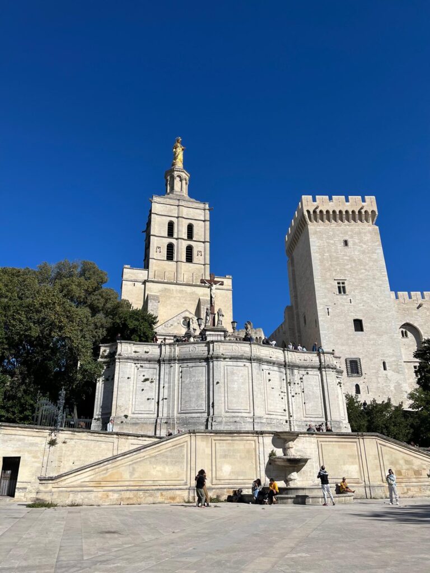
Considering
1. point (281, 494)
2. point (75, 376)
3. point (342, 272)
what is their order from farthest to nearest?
1. point (342, 272)
2. point (75, 376)
3. point (281, 494)

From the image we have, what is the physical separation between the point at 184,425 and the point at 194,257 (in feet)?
116

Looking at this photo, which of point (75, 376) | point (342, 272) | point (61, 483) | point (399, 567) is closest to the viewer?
point (399, 567)

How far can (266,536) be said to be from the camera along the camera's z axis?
30.1 feet

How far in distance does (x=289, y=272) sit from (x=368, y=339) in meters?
15.8

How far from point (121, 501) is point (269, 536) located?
9690mm

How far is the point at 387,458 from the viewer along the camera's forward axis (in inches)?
867

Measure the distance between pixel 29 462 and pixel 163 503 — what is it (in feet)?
20.4

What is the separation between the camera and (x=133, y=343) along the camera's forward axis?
30375 millimetres

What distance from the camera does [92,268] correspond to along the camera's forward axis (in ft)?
151

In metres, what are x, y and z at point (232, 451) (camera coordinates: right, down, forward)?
(0.81, 7.54, 20.41)

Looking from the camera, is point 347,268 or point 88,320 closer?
point 88,320

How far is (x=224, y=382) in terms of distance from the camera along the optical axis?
2859 centimetres

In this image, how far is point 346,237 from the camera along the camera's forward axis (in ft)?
174

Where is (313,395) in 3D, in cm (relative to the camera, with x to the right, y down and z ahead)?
(704, 776, 3178)

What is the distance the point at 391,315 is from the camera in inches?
1913

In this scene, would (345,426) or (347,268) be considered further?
(347,268)

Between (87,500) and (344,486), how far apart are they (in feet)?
37.1

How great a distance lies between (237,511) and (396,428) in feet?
85.2

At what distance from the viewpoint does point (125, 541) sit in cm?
852

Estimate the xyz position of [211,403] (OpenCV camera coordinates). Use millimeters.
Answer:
(-229, 7348, 28078)

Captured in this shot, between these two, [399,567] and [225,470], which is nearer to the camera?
[399,567]

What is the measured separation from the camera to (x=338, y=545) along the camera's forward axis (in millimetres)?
8023
